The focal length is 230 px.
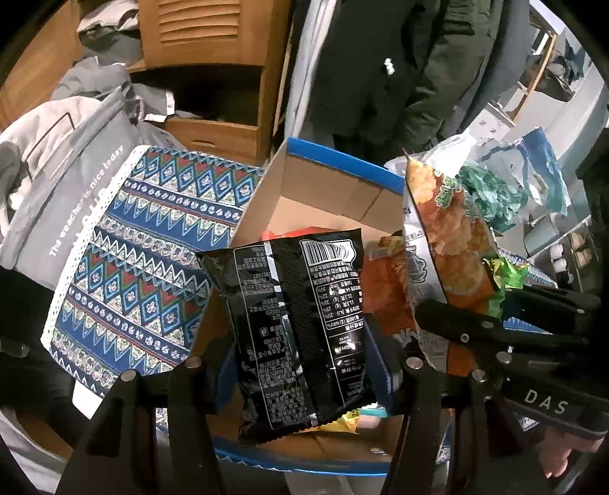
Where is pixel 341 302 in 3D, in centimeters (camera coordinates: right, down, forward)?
(1.8, 2.2, 10.9)

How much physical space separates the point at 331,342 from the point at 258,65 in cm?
60.9

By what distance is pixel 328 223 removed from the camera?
0.332 m

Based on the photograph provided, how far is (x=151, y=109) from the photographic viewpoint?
0.536 m

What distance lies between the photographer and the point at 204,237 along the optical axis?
302 millimetres

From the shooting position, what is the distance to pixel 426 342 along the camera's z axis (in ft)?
0.390

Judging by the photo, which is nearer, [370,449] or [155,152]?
[370,449]

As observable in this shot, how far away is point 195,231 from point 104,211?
0.174 metres

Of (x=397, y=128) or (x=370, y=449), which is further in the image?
(x=397, y=128)

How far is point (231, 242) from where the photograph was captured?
179 millimetres

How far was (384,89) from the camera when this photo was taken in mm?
391

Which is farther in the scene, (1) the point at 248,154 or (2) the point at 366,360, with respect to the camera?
(1) the point at 248,154

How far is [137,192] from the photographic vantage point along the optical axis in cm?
29.7

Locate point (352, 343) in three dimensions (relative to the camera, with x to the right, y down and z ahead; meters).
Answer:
(0.023, 0.041, 0.103)

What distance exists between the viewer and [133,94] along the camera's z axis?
457 millimetres

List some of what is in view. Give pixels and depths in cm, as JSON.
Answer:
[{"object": "black bag", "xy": [297, 312], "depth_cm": 10.4}, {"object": "open cardboard box", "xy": [331, 187], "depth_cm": 29.0}]

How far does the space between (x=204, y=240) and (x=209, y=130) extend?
52.7 cm

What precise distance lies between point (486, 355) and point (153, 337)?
1.048 ft
